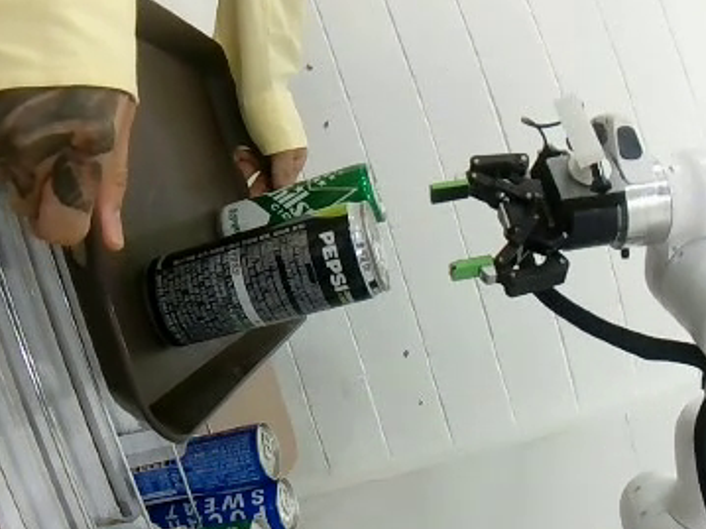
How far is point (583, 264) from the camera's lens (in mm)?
1941

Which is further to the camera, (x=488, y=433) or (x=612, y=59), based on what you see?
(x=488, y=433)

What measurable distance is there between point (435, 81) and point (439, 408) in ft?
3.052

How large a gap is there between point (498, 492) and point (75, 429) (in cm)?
169.0

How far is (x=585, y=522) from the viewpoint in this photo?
188.8cm

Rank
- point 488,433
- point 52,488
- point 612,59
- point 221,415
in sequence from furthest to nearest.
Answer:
1. point 488,433
2. point 612,59
3. point 221,415
4. point 52,488

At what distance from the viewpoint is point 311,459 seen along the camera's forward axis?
2.110 meters

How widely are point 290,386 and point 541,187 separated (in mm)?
1597

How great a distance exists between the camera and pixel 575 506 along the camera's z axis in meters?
1.898

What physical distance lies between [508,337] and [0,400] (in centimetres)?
167.3

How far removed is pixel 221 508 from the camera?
0.571 metres

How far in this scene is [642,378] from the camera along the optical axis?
1.938m

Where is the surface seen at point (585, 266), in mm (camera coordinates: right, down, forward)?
(656, -6, 1942)

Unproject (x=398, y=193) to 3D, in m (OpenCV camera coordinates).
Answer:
(0.127, -0.200, 1.981)

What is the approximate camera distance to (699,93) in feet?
5.975

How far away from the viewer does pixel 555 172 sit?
0.594 meters

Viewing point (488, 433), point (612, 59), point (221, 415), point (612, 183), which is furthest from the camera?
point (488, 433)

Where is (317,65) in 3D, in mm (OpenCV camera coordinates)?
(-94, -564, 1962)

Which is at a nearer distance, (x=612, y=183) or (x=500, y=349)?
(x=612, y=183)

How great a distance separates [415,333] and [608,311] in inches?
22.11

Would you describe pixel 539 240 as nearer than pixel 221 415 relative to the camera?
Yes

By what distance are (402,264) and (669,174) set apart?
55.72 inches

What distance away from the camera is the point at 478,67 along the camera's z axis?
1902mm
